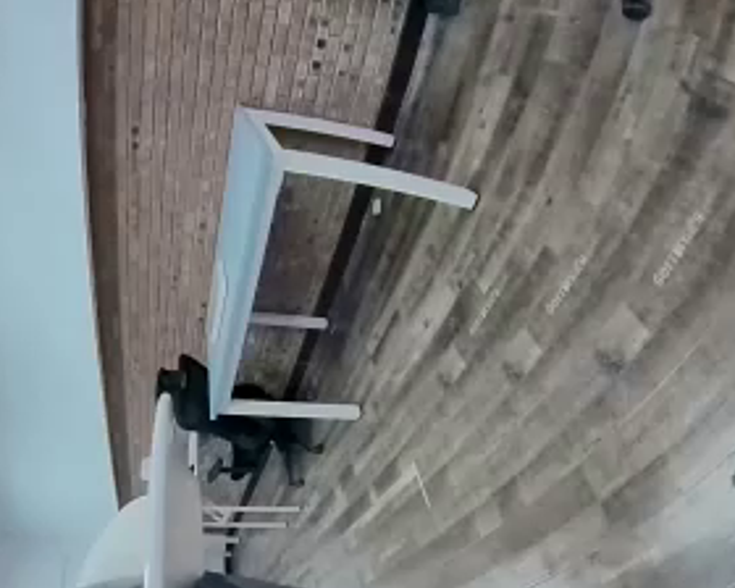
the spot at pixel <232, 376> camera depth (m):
1.63
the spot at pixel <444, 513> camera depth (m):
1.37
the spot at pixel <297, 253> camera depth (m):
2.32
